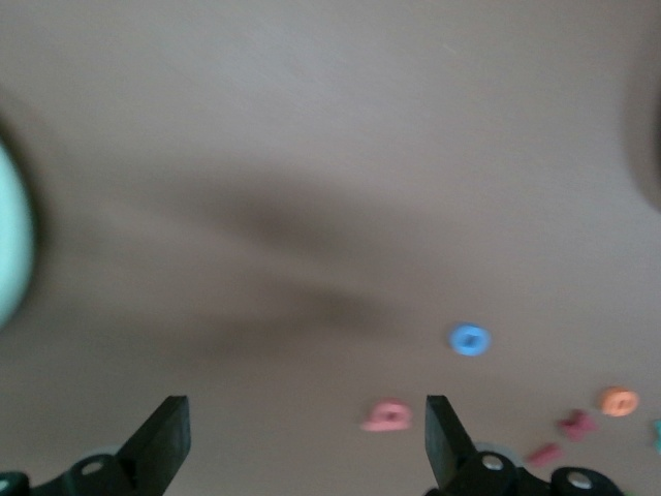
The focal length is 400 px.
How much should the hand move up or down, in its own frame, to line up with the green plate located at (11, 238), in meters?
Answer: Go 0.064 meters up.
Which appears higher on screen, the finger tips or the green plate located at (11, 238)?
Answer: In the image, the green plate located at (11, 238) appears higher than the finger tips.
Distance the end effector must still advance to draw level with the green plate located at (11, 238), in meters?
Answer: About 0.082 meters, forward only.
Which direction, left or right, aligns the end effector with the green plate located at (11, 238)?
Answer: Hmm, left.
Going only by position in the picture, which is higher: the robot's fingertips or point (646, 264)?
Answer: In the picture, point (646, 264) appears higher than the robot's fingertips.
